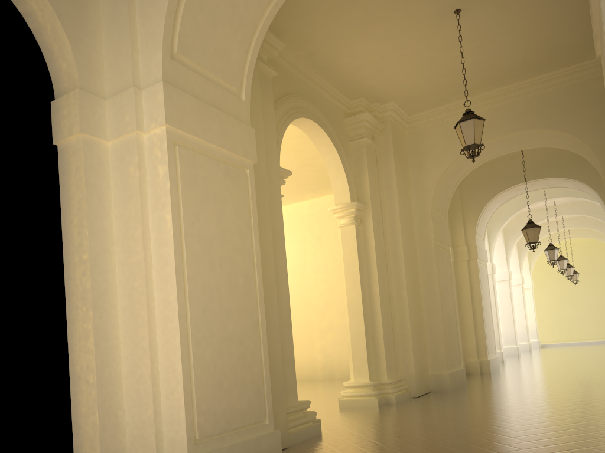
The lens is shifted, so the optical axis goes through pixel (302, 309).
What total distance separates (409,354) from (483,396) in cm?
177

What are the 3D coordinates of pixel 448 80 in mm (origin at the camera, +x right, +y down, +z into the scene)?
(3044, -4763, 10771)

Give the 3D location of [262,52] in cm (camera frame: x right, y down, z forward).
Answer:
(-62, -400, 806)

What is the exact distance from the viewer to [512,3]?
8372 mm

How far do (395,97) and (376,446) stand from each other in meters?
8.03

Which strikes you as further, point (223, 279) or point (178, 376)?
point (223, 279)

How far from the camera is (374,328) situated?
11057 millimetres

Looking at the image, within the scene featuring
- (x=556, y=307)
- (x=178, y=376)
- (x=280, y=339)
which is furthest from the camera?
(x=556, y=307)

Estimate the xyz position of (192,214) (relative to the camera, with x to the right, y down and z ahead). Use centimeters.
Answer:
(-109, -94, 515)

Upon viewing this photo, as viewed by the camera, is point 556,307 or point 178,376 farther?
point 556,307

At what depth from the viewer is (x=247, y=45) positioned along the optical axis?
19.6 ft

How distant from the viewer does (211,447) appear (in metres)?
5.03

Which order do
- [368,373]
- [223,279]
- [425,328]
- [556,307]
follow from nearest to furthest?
[223,279] → [368,373] → [425,328] → [556,307]

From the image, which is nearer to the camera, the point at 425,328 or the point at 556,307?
the point at 425,328

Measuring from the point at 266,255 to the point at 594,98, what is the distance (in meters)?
8.13

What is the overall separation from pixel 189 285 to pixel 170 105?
1.75 meters

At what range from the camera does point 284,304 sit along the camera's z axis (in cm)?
780

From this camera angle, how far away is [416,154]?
40.9ft

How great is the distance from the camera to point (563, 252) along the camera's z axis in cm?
3471

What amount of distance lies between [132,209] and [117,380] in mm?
1665

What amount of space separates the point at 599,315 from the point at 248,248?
3412 centimetres

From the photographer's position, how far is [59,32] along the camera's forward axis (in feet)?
16.3

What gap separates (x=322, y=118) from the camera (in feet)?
33.6
